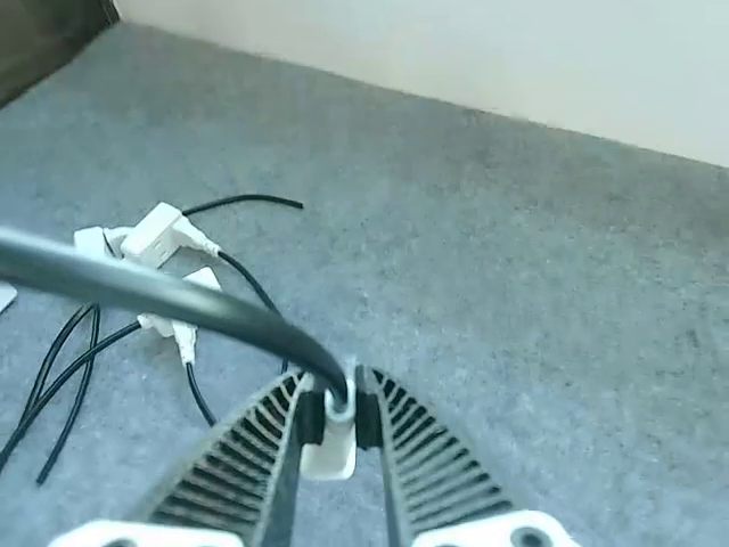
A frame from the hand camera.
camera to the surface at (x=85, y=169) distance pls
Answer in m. 0.463 metres
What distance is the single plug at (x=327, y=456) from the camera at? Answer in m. 0.127 metres
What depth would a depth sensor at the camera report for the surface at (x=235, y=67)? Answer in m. 0.549 metres
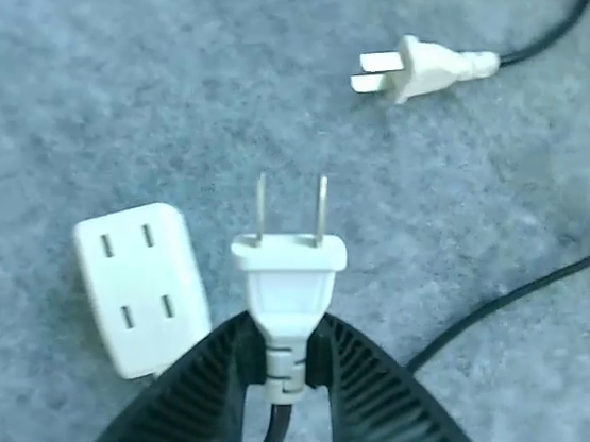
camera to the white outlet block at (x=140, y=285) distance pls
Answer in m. 0.142 metres
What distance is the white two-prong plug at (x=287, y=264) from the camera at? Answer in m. 0.102 metres
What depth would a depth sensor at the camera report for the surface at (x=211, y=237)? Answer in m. 0.163 metres
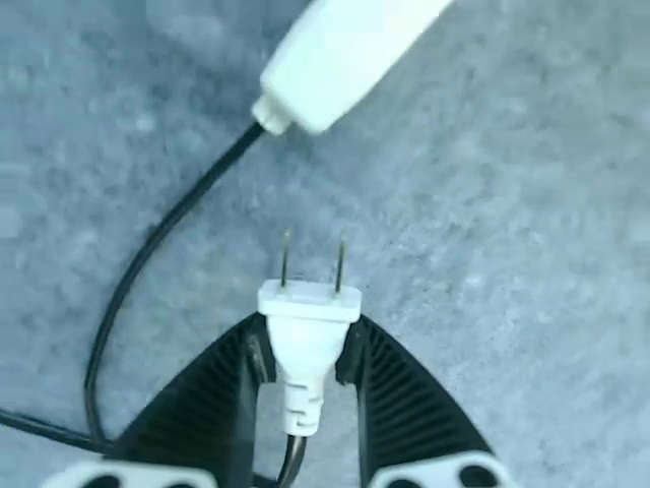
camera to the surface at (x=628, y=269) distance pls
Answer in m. 0.148 metres
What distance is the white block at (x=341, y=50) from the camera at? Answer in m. 0.097 metres
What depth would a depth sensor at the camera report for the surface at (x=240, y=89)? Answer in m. 0.127 metres
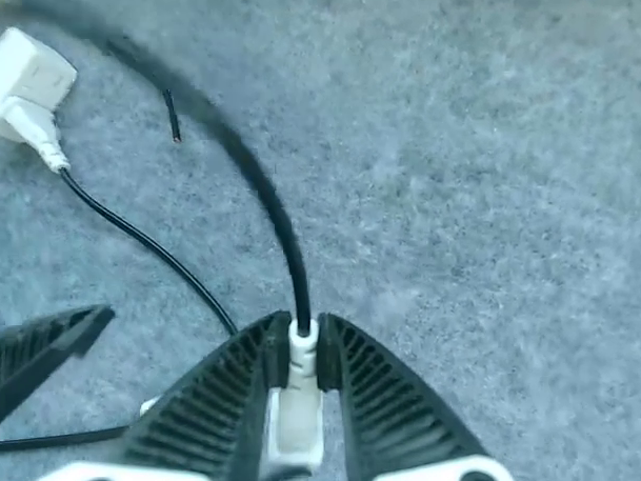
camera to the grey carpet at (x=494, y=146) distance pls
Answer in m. 0.191 metres
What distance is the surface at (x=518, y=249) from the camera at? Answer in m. 0.187 metres
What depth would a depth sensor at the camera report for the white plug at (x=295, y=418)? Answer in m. 0.128 metres
